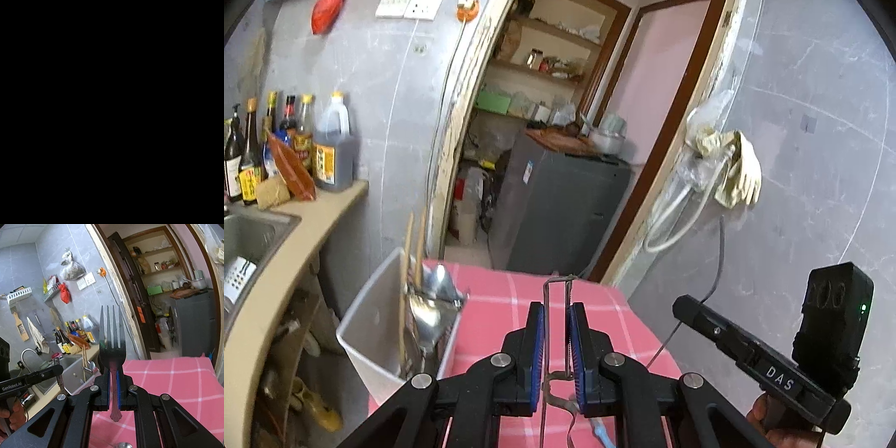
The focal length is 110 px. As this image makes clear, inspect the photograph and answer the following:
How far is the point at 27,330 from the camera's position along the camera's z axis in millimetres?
753

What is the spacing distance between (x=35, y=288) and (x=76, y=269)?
586mm

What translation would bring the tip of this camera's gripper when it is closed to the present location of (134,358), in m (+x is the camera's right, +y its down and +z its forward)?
(0.189, 0.149, 0.749)

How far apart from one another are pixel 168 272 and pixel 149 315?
37.90 inches

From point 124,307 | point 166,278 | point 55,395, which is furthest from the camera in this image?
point 166,278

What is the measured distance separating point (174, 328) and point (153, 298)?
691 millimetres

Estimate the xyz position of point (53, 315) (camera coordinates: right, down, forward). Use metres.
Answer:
(-0.614, -0.224, 0.992)

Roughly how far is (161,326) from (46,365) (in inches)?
61.73

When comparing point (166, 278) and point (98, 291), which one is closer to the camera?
point (98, 291)

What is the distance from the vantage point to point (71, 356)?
0.820 meters

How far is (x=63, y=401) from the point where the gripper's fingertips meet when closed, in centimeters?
7.8

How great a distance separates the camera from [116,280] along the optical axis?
648 mm

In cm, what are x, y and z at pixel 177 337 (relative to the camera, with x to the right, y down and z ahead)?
(88.7, 0.7, 123.5)

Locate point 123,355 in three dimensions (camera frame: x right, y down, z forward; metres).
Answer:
(0.012, 0.020, 0.106)

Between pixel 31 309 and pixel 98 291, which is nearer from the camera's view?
pixel 98 291

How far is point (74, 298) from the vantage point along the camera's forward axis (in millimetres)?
856

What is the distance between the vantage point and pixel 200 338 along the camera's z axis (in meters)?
0.829

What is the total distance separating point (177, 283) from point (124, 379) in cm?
189.4

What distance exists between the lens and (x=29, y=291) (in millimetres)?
684

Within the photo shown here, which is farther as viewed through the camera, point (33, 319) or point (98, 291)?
point (33, 319)

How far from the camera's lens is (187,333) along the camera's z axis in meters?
0.886

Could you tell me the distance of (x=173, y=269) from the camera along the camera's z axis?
4.459ft

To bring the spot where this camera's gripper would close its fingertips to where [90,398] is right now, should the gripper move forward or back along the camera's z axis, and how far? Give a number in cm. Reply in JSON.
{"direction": "back", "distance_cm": 6.3}

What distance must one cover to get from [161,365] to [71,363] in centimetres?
72.4

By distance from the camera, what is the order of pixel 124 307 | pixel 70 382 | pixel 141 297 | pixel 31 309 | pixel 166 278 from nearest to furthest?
pixel 70 382 < pixel 124 307 < pixel 31 309 < pixel 141 297 < pixel 166 278

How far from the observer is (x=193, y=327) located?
823 mm

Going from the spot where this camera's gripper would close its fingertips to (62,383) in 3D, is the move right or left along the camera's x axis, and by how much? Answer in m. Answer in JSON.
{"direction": "left", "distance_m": 0.091}
